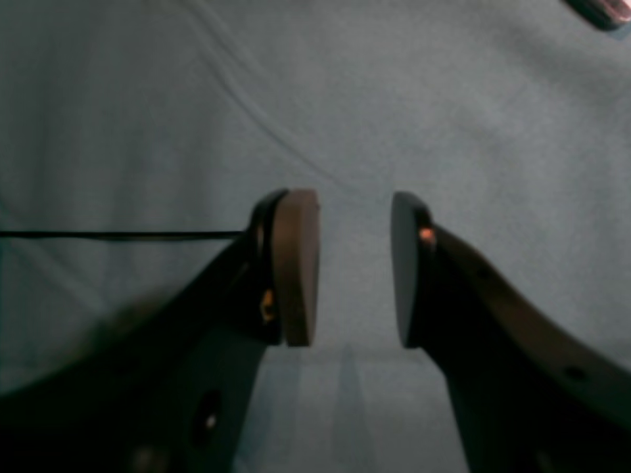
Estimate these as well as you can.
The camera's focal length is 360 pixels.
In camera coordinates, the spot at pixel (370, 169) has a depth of 7.7 in.
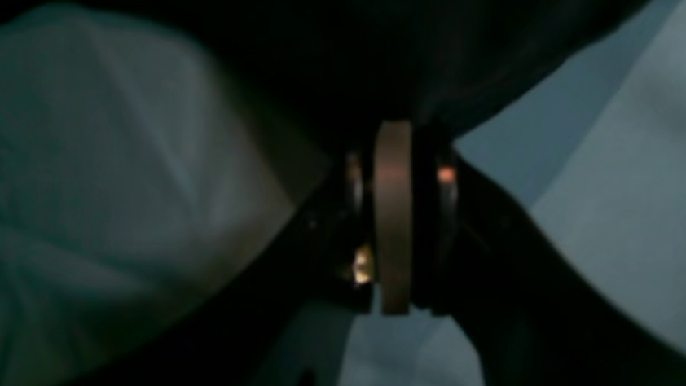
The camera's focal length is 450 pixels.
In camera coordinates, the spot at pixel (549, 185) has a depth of 8.8 in.
